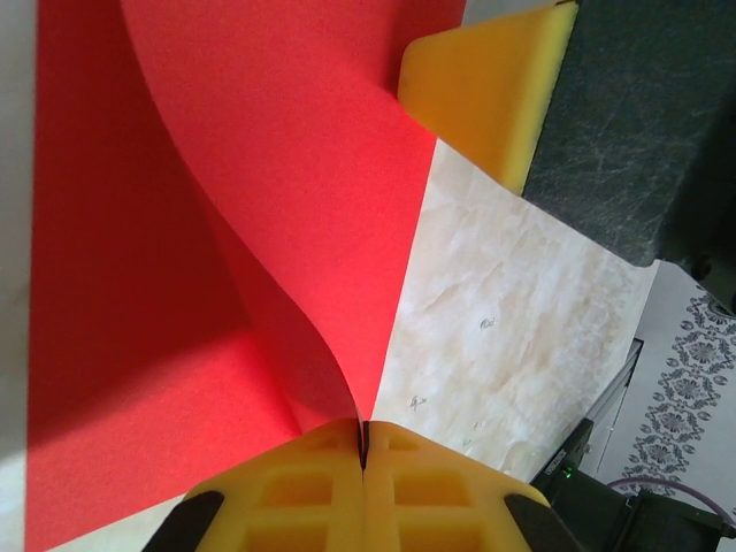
<question>How big is the depth gap between the surface at <697, 496> and the surface at <150, 484>? Tell me briefly.</question>
<answer>By about 54.6 cm.</answer>
<question>What's the depth to the sheet at pixel <265, 207>? Answer in a sentence.</question>
<answer>It's roughly 10.0 cm from the lens.</answer>
<question>Depth of the surface at <673, 73> from the viewer? Answer in a sentence.</question>
<answer>Its depth is about 8.0 cm.</answer>
<question>What distance is the surface at <68, 323> from the camera at? Answer in a sentence.</question>
<answer>It's roughly 7.9 cm from the lens.</answer>
<question>Can you see whether the surface at <550, 107> or the surface at <593, 531> is farther from the camera? Answer in a sentence.</question>
<answer>The surface at <593, 531> is farther.</answer>
